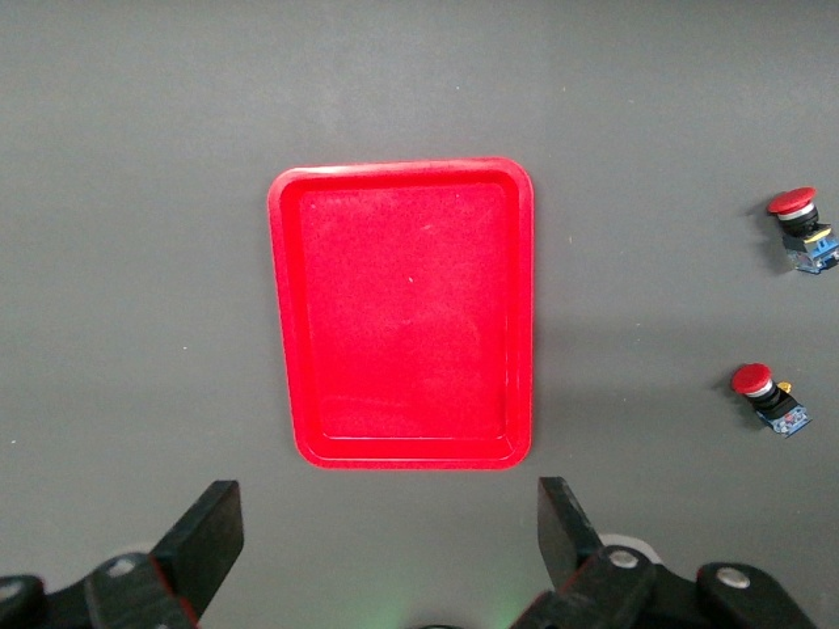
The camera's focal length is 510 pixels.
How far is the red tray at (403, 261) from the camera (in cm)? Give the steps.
Physical size ≈ 32.9 cm
Opposite edges: (400, 163), (400, 467)
Size in pixels = 467 - 163 = 304 px
Depth = focal length · physical size / size in pixels = 510 · 32.9 / 304 = 55.2 cm
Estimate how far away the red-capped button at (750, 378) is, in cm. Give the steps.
Physical size ≈ 3.8 cm
Opposite edges: (735, 389), (767, 367)
Size in pixels = √((767 - 735)² + (389 - 367)²) = 39 px
Depth = focal length · physical size / size in pixels = 510 · 3.8 / 39 = 49.7 cm
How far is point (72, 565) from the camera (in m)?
0.678
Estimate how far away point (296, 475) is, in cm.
61.5
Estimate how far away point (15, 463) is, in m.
0.645
